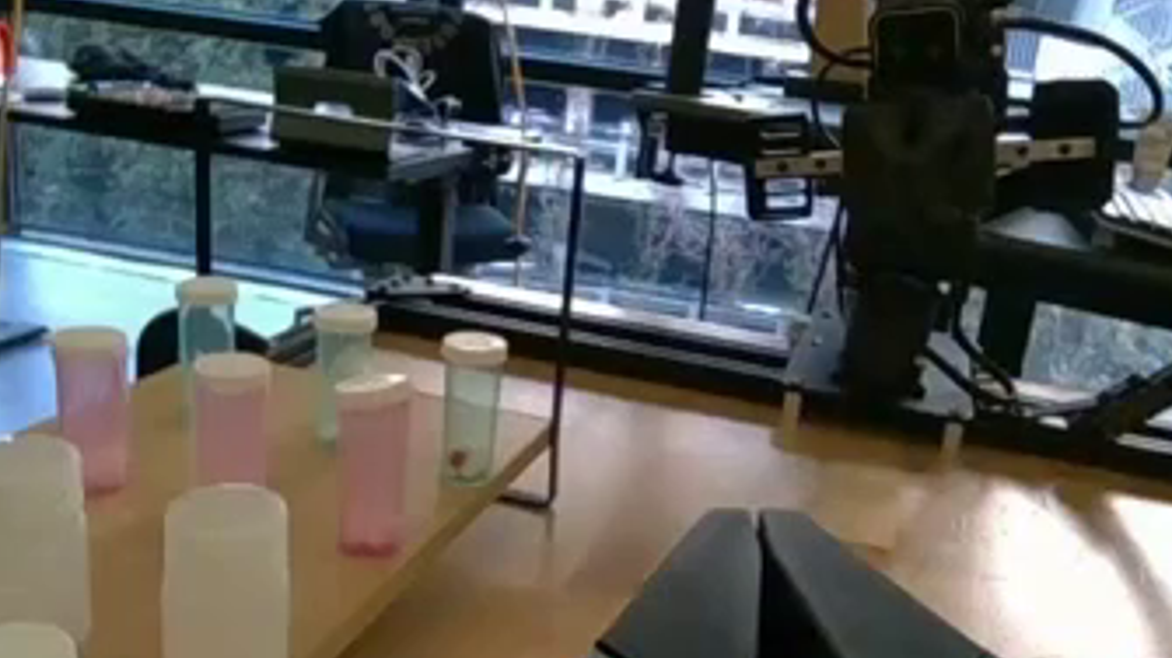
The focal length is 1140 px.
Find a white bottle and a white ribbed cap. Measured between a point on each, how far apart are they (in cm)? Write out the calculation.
White bottle: pixel (229, 600), depth ≈ 31.2 cm
White ribbed cap: pixel (383, 390), depth ≈ 40.1 cm
Difference in the image plane ≈ 6.1 cm
Depth difference = 40.1 − 31.2 = 8.9 cm
Distance = √(difference in the image plane² + depth difference²) = √(6.1² + 8.9²) = 10.8 cm
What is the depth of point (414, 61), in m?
2.40
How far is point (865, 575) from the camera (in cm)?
8.7
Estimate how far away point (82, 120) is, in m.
2.19
